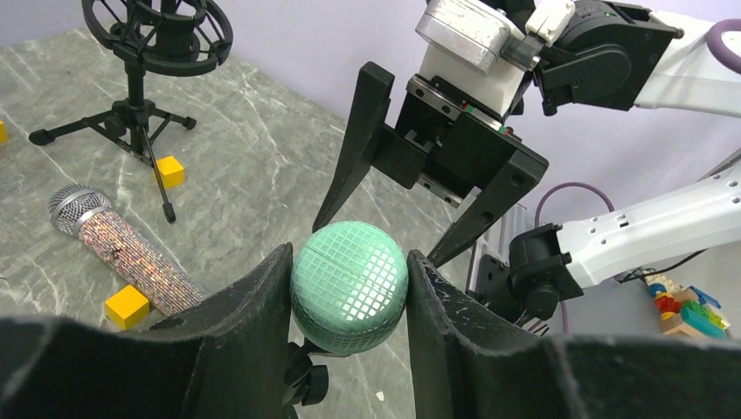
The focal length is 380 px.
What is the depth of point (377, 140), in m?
0.276
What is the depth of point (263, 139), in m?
0.579
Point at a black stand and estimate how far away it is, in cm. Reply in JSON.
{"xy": [129, 113], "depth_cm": 39.9}
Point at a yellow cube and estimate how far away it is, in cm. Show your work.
Position in the image: (127, 305)
Opposite edges: (115, 295), (141, 321)
Apparent size = √((141 - 115)² + (321 - 295)²) = 37 px
Actual size ≈ 3.3 cm
Distance from the camera = focal length · actual size / apparent size = 380 · 3.3 / 37 = 33.9 cm
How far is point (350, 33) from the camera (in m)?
0.646
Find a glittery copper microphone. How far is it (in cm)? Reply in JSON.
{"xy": [83, 217], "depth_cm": 34.8}
